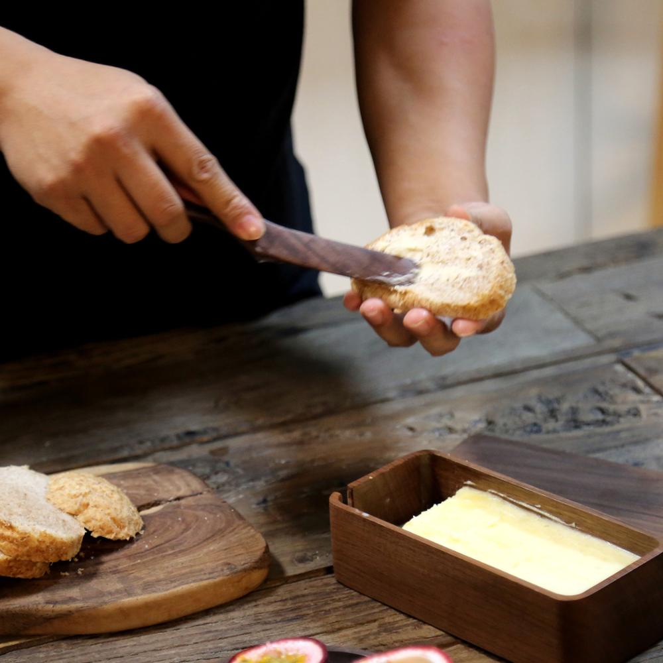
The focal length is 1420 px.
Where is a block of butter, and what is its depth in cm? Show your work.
Position in the image: (520, 542)
Edges: (415, 516), (624, 567)
Apparent span = sqrt((624 - 415)^2 + (567 - 516)^2) = 215 px
Real span: about 10.5 cm
Depth = focal length * real span / apparent span = 1420 * 10.5 / 215 = 69.3 cm
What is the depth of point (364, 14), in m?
0.989
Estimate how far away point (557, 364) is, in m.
0.945
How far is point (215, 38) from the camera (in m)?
0.972
